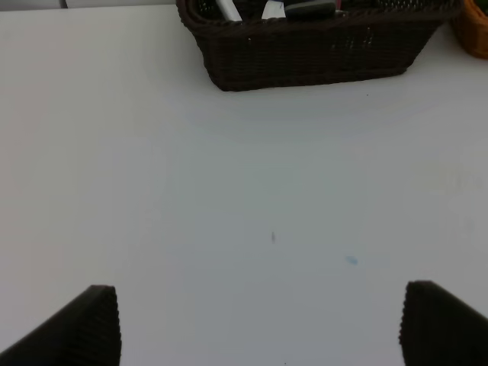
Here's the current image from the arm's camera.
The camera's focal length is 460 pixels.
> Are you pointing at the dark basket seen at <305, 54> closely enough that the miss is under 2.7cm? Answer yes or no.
no
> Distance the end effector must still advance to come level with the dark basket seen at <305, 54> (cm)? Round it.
37cm in the pointing direction.
